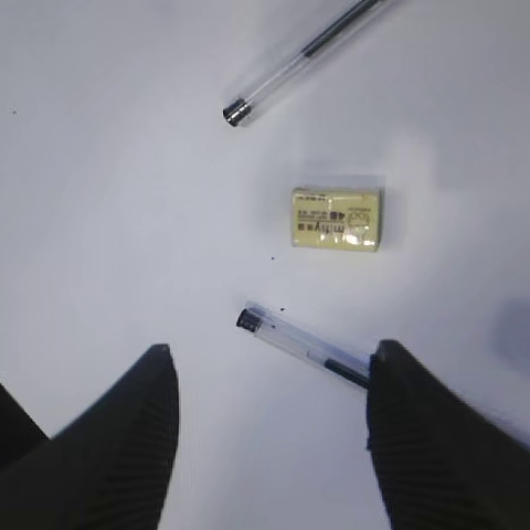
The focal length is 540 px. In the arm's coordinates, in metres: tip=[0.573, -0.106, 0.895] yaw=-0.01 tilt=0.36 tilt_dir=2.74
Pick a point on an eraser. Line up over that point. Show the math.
Eraser: at (336, 218)
Spot straight below the gripper: (339, 250)
Offset right in the picture ≈ -0.001 m
Offset up in the picture ≈ 0.012 m
Picture right, in the arm's axes = (cos(yaw), sin(yaw)) = (cos(-0.01), sin(-0.01)) = (1.000, -0.010)
Picture up, in the arm's axes = (-sin(yaw), cos(yaw)) = (0.010, 1.000)
Move = offset right · picture right + offset up · picture up = -0.001 · (1.000, -0.010) + 0.012 · (0.010, 1.000) = (-0.001, 0.012) m
Goal = tip + move = (0.573, -0.106) + (-0.001, 0.012) = (0.572, -0.094) m
Distance to move = √((-0.001)² + 0.012²) = 0.012 m
Lined up before the move (within 0.02 m)? 0.012 < 0.02, so yes
